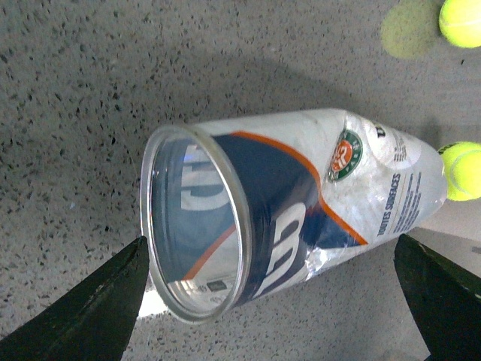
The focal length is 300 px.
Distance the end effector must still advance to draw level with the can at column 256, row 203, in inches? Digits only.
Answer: 0.3
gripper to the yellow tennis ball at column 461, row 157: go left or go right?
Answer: right
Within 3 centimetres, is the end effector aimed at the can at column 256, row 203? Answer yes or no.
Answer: yes
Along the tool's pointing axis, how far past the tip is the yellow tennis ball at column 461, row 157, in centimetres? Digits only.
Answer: 20.3
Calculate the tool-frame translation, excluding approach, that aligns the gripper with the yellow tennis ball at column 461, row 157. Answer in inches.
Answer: right: 8.7; down: 2.4
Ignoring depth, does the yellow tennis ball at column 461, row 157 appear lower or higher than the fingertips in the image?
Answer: higher
